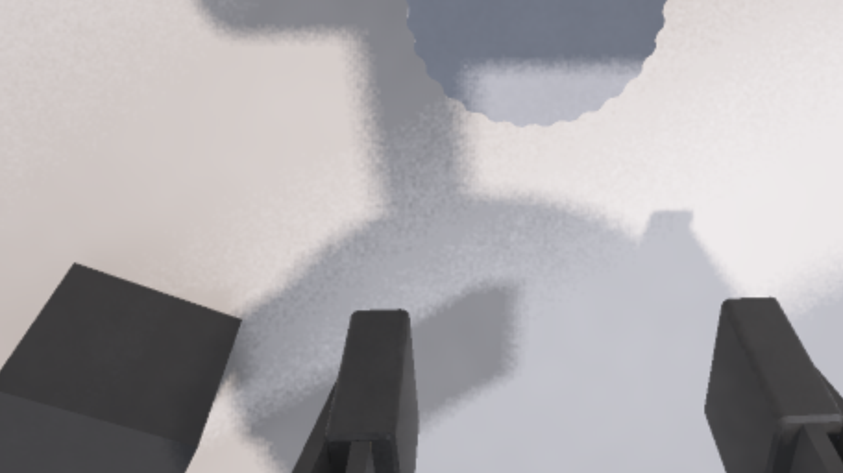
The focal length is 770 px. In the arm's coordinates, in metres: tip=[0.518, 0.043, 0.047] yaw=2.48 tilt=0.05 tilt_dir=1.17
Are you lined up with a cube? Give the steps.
Cube: pixel (98, 411)
Going straight down, the gripper lands at: (541, 223)
Gap right in the picture ~ -0.063 m
Gap up in the picture ~ -0.011 m
Picture right, in the arm's axes = (cos(yaw), sin(yaw)) = (cos(2.48), sin(2.48)) = (-0.789, 0.614)
Picture up, in the arm's axes = (-sin(yaw), cos(yaw)) = (-0.614, -0.789)
Move = gap right * picture right + gap up * picture up = -0.063 * (-0.789, 0.614) + (-0.011) * (-0.614, -0.789) = (0.056, -0.030) m
Target = tip + move = (0.518, 0.043) + (0.056, -0.030) = (0.574, 0.013) m
Distance to move = sqrt(0.056**2 + (-0.030)**2) = 0.064 m
Lined up (within 0.02 m)? 0.064 >= 0.02, so no
